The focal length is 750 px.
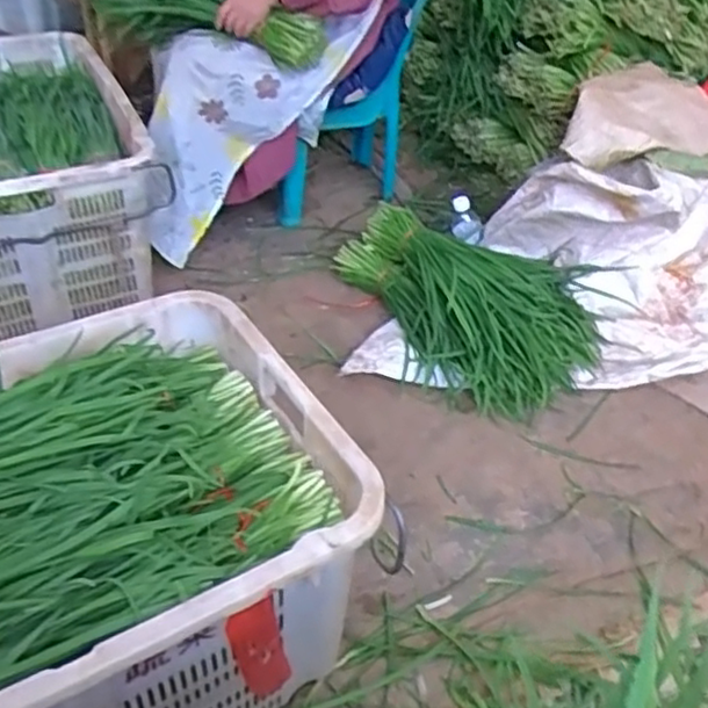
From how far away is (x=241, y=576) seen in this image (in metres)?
0.689

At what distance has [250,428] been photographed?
36.61 inches

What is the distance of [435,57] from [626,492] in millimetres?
1265

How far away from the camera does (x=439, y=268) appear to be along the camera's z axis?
1445 millimetres

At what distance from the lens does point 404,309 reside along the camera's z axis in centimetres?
152.2

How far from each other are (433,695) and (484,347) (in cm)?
64.5

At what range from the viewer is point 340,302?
1.585m

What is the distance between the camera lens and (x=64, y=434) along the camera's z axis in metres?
0.785

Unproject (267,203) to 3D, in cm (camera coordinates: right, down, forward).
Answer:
(-20.0, -34.7, 173.7)

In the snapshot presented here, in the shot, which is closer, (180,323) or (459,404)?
(180,323)

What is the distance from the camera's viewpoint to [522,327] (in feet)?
4.657

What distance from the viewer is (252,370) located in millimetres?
970

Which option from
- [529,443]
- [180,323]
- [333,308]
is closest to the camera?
[180,323]

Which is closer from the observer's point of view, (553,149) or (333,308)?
(333,308)

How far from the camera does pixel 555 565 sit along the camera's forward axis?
3.760 feet

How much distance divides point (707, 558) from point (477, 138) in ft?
3.815

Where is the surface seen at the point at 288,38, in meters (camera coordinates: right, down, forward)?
(-0.121, -0.581, 1.385)

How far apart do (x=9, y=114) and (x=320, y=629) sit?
107.2cm

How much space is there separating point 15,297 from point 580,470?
103.0cm

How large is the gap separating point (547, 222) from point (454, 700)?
3.008 feet

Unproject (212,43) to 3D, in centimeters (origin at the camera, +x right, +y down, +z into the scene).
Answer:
(-26.8, -59.0, 142.8)

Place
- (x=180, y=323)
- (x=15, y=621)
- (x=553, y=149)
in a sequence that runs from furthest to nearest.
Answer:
(x=553, y=149), (x=180, y=323), (x=15, y=621)

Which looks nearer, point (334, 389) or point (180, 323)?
point (180, 323)
